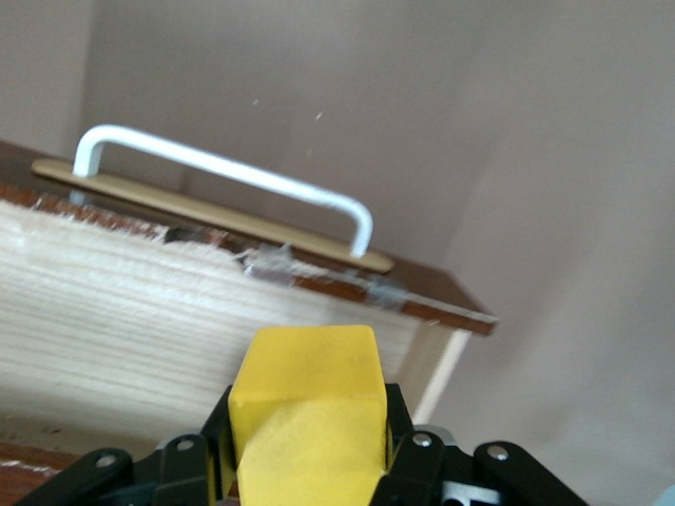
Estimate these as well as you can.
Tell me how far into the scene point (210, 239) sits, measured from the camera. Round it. about 21 cm
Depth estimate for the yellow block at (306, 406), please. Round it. about 12 cm
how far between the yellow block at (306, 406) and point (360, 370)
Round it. about 2 cm
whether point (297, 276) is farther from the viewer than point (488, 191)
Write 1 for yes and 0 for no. 0
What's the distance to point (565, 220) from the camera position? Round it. about 41 cm
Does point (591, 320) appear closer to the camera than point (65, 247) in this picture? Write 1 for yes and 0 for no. 0
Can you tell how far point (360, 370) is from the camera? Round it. about 14 cm
